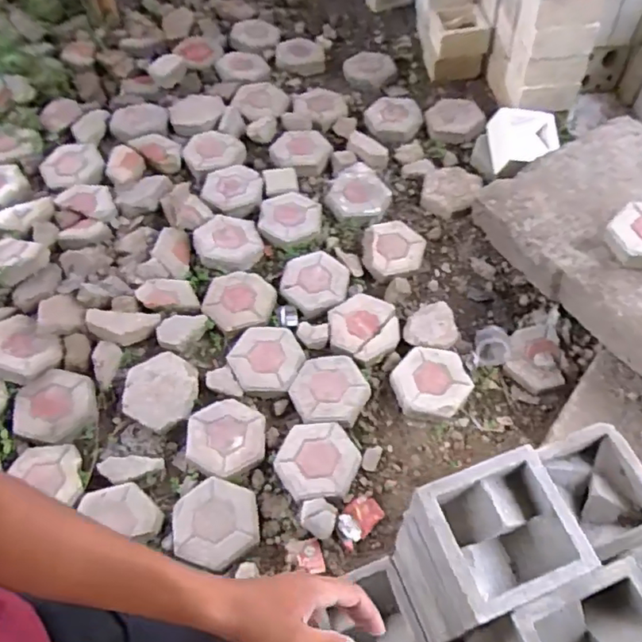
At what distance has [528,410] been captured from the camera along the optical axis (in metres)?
1.566

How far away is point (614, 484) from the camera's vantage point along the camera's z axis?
971 millimetres

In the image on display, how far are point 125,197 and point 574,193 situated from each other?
4.536ft

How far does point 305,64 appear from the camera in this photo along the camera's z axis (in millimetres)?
2263

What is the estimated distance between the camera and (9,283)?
1.706 meters

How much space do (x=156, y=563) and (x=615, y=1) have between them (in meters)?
2.418

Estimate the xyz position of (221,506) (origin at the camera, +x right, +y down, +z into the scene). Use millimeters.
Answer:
(-245, 460, 1427)

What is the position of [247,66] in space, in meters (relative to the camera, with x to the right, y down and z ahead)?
(-0.279, -0.980, 2.257)

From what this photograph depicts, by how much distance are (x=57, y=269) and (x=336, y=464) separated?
101.0cm

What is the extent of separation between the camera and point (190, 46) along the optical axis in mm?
2236

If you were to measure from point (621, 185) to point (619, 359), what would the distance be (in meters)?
0.526

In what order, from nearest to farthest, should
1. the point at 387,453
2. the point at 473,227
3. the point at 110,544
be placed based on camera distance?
the point at 110,544 → the point at 387,453 → the point at 473,227

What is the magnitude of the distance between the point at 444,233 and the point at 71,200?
1.199 metres

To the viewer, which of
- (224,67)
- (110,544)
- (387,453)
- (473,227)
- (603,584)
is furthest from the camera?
(224,67)

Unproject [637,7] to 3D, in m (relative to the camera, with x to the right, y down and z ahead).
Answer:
(1.142, -1.129, 2.062)

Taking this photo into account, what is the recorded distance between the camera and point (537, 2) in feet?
5.907

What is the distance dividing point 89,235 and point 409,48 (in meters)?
1.485

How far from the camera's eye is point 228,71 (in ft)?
7.385

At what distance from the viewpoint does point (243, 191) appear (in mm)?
1948

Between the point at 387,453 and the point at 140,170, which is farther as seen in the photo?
the point at 140,170

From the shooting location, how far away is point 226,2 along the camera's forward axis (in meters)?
2.386

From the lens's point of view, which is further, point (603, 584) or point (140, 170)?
point (140, 170)
